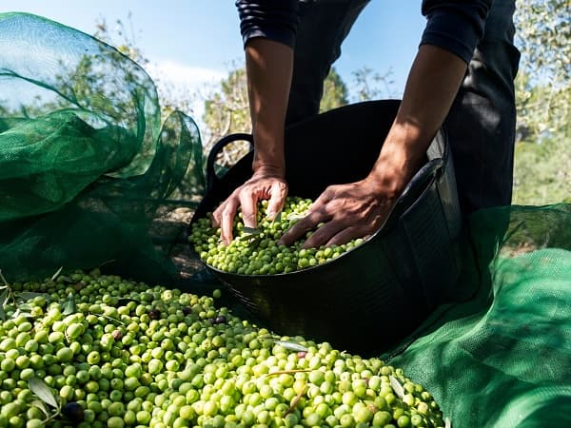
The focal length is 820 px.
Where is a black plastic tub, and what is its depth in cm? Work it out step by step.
Pixel: (373, 267)
Edge pixels: (346, 106), (362, 353)
Apparent size = √((362 - 346)² + (353 - 106)²) = 248 px
Actual size ≈ 41.0 cm
Distance from the camera = focal length × actual size / apparent size = 820 × 41.0 / 248 = 135.6 cm
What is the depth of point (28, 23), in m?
1.464
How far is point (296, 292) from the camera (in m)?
1.315
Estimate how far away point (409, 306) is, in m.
1.364
